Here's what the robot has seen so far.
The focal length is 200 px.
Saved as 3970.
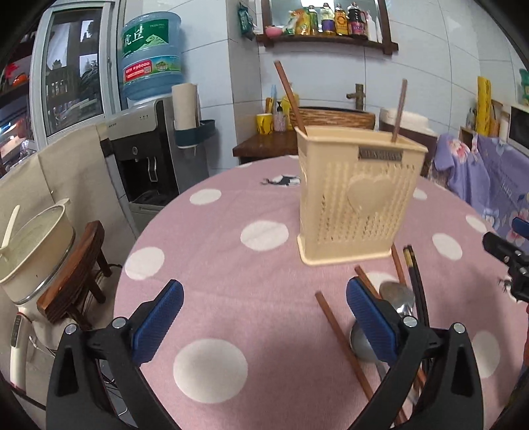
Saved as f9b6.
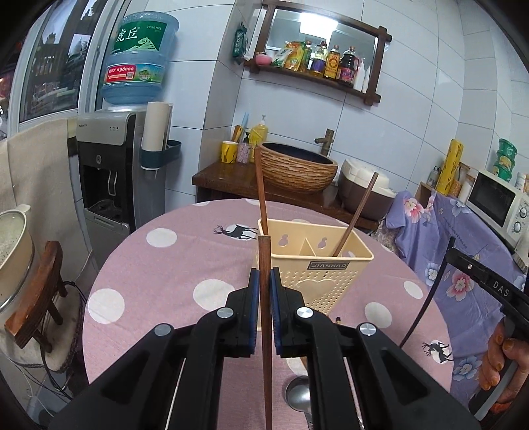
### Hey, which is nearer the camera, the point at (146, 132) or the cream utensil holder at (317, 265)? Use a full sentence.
Comparing the point at (146, 132) and the cream utensil holder at (317, 265), the smaller distance from the camera belongs to the cream utensil holder at (317, 265).

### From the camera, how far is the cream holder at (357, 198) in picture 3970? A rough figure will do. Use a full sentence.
Relative to the camera, the cream holder at (357, 198) in picture 3970 sits at a depth of 0.19 meters.

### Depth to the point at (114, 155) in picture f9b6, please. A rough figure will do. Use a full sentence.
The distance between the lens and the point at (114, 155) in picture f9b6 is 0.52 meters.

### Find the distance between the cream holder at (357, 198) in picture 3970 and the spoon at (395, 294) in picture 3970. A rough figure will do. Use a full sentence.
The real-world distance between the cream holder at (357, 198) in picture 3970 and the spoon at (395, 294) in picture 3970 is approximately 0.12 meters.

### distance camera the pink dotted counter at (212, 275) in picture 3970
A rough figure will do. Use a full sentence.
The z-distance from the camera to the pink dotted counter at (212, 275) in picture 3970 is 0.24 meters.

